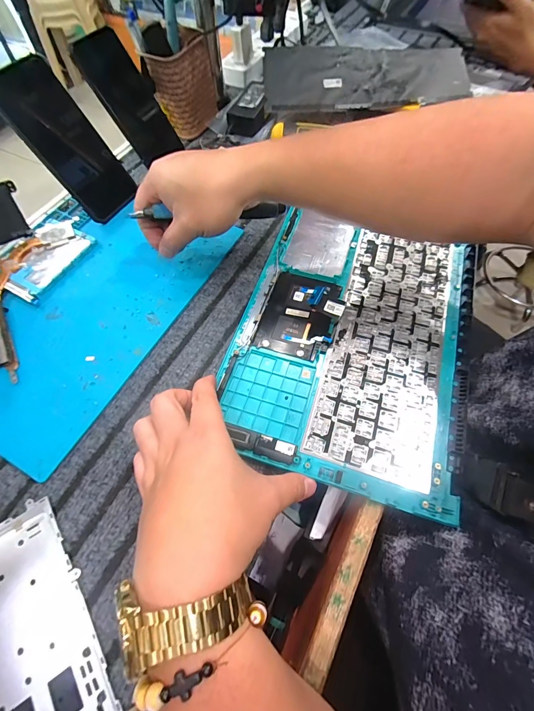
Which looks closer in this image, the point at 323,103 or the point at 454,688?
the point at 454,688

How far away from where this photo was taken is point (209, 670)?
0.527 feet

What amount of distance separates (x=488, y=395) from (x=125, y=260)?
1.390 ft

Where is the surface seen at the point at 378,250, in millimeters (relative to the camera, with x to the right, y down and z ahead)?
(133, -126, 406)

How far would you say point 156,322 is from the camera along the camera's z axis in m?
0.370

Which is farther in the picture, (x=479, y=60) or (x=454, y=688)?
(x=479, y=60)

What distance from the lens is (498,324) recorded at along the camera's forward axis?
1.267 meters

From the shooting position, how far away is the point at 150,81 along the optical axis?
477 mm

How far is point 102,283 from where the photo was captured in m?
0.399

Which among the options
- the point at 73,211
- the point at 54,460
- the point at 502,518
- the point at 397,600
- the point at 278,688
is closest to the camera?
the point at 278,688

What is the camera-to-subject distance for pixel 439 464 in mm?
291

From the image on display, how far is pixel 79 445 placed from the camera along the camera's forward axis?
312 millimetres

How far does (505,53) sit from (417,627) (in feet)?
2.827

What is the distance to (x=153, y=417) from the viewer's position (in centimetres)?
27.4

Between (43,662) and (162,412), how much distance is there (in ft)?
0.611

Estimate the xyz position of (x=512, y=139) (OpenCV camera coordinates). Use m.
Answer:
(0.173, -0.152, 0.239)

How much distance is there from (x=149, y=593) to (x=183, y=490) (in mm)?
53

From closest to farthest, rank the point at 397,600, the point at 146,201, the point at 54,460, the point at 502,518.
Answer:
the point at 502,518 → the point at 397,600 → the point at 54,460 → the point at 146,201

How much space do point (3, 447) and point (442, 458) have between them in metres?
0.393

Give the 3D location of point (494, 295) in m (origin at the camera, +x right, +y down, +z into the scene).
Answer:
(0.856, -0.224, 1.273)

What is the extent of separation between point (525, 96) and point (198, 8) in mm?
482

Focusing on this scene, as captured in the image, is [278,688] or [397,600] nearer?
[278,688]

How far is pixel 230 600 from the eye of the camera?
7.03 inches
